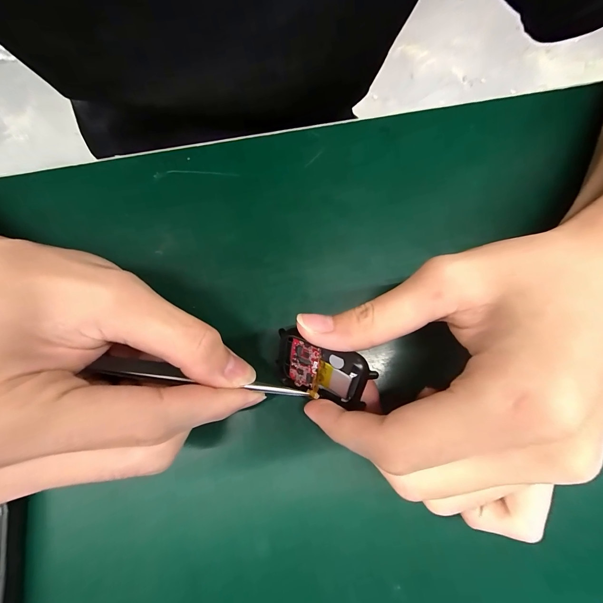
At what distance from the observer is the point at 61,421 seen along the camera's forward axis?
0.08m

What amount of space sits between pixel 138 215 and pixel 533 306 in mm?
212

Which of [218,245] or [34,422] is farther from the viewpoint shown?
[218,245]

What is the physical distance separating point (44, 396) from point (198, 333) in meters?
0.05

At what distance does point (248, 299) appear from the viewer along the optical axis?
16.6cm

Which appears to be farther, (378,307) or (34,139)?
(34,139)

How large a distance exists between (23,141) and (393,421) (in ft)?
5.44

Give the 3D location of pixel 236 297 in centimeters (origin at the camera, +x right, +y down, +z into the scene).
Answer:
(-3.9, -0.2, 16.6)

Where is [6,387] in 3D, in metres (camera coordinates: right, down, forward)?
(-0.085, 0.025, 0.080)

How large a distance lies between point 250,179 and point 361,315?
0.413 ft

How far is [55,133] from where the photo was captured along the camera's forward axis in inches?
44.56

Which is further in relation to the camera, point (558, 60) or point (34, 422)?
point (558, 60)

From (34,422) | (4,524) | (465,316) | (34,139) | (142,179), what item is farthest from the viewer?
(34,139)

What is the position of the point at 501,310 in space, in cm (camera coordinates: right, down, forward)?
(7.2, 0.3, 10.0)

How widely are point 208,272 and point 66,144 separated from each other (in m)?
1.48

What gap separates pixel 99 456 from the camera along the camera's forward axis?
97mm

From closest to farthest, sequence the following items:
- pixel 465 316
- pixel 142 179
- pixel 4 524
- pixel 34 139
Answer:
pixel 465 316
pixel 4 524
pixel 142 179
pixel 34 139

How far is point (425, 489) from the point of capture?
0.10 meters

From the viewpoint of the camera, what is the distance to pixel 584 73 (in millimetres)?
1117

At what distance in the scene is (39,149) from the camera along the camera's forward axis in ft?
3.67

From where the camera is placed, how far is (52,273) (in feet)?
0.35

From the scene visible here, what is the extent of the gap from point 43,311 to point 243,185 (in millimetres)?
129

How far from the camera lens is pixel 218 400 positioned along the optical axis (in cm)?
11.7
